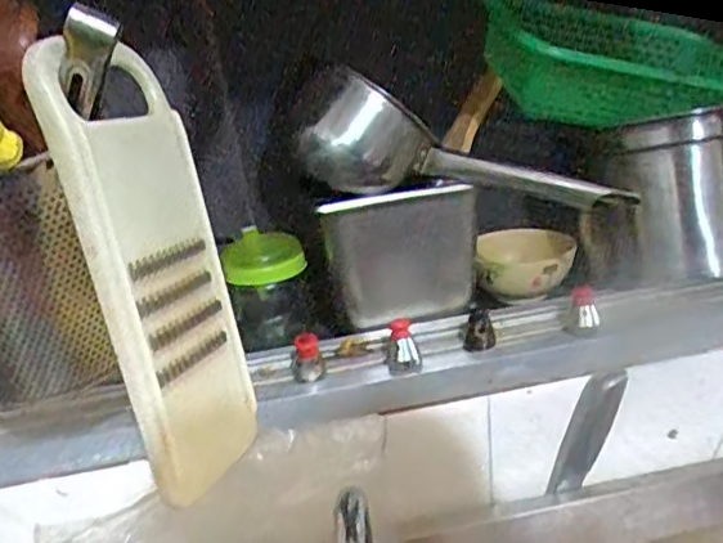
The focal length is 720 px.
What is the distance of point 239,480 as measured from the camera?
48.8 centimetres

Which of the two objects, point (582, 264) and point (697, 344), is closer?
point (697, 344)

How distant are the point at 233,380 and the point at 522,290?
1.180 feet

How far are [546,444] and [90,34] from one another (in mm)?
481

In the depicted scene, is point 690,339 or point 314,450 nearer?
point 314,450

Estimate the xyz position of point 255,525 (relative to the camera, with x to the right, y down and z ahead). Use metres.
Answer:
(-0.074, 0.177, 0.501)

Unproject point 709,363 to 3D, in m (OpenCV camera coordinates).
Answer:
(0.296, 0.078, 0.613)

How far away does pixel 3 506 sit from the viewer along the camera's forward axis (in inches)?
21.50

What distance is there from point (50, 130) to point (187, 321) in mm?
139

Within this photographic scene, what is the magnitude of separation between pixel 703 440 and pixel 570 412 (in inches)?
5.52

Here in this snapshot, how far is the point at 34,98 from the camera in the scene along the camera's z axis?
1.151ft

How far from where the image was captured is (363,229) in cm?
62.4

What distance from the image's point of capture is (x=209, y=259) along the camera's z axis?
1.460ft

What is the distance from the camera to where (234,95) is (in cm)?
63.0

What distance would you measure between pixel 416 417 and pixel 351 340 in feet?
0.272

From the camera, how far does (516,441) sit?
2.034 feet

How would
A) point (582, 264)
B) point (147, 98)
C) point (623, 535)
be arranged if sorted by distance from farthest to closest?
point (582, 264) > point (623, 535) > point (147, 98)

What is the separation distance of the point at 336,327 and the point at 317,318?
0.79 inches

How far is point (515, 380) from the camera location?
1.969ft

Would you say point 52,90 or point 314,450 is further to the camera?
point 314,450

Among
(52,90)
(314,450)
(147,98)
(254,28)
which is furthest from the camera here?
(254,28)

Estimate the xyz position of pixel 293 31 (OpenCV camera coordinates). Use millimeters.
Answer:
(-49, -176, 527)

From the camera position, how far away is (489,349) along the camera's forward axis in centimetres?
59.7
